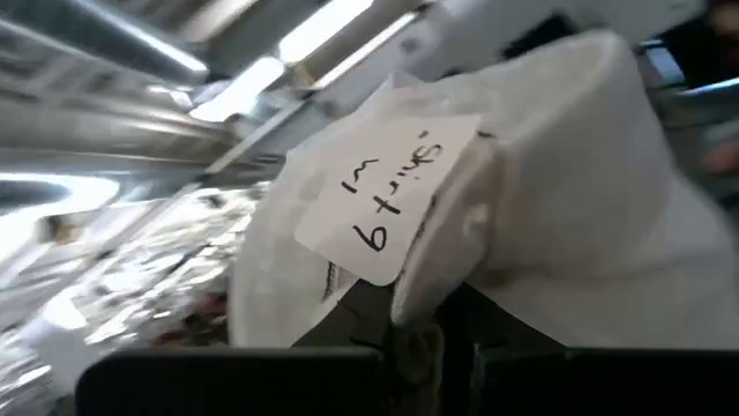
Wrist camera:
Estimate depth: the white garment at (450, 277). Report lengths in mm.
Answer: 80 mm.
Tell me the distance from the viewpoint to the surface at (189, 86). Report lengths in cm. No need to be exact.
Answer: 256 cm.
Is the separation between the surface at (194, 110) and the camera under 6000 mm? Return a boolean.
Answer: True
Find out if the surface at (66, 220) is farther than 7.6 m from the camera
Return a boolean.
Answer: False
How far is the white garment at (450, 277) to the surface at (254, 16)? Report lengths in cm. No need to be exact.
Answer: 323 cm.
